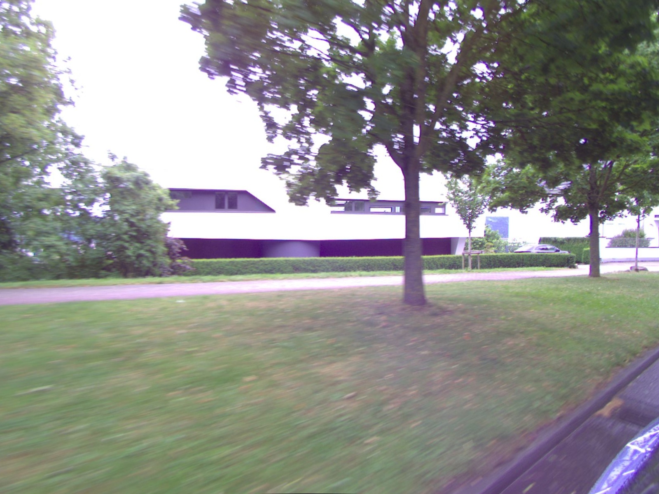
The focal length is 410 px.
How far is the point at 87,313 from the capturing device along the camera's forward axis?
19.9 feet

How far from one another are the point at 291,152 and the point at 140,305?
3725 mm

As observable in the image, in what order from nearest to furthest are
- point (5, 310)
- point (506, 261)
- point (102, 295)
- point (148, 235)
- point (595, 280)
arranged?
point (5, 310)
point (102, 295)
point (595, 280)
point (148, 235)
point (506, 261)

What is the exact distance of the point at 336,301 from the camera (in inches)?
291

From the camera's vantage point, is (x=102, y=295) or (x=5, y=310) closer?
(x=5, y=310)

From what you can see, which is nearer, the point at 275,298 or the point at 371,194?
the point at 275,298

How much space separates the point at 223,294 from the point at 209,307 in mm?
1732

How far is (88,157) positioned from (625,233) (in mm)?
42138

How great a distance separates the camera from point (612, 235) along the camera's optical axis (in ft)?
126

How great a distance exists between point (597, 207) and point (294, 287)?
10.9m

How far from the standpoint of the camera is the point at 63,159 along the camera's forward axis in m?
15.3

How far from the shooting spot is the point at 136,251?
1443 centimetres

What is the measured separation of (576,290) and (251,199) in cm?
2193

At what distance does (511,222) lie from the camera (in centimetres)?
4831

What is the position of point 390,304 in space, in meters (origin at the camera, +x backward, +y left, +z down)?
(-7.02, -1.02, 0.93)

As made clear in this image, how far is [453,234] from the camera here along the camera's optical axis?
108 feet

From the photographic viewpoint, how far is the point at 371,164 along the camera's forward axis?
330 inches

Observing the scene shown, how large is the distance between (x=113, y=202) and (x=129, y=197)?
772mm

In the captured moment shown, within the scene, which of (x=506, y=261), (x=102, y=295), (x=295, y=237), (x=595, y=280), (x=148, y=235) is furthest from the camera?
(x=295, y=237)

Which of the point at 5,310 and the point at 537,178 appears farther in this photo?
the point at 537,178

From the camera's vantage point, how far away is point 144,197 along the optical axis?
16.4 m

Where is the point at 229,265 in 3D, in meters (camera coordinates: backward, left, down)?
(-22.37, 5.55, 1.00)

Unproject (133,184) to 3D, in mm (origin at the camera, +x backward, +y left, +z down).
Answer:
(-15992, 7863, -2401)
